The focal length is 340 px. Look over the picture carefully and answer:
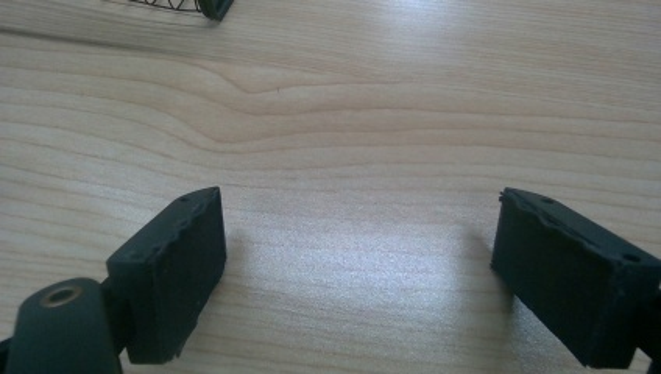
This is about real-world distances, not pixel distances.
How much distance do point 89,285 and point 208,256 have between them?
0.082 feet

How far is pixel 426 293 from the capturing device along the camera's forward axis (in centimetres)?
9.9

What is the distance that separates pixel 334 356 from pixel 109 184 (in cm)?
9.3

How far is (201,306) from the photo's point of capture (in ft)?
0.26

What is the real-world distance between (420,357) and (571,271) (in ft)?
0.15

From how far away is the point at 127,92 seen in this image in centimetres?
13.6

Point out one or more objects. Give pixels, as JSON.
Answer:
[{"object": "basket", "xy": [205, 5]}]

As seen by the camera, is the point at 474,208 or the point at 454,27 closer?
the point at 474,208

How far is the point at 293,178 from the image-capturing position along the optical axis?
4.60 inches

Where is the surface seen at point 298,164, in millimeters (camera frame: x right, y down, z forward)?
(-11, -8, 119)

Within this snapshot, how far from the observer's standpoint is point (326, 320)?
9.5cm

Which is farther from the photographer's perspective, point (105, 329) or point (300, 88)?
point (300, 88)

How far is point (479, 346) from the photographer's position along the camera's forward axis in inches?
3.61

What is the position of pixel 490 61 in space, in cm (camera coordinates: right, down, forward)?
(6.8, -5.3, 14.3)

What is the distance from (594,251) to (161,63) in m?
0.16

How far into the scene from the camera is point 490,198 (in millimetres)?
113

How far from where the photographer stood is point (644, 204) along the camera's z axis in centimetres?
11.1

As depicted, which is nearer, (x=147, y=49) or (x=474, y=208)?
(x=474, y=208)
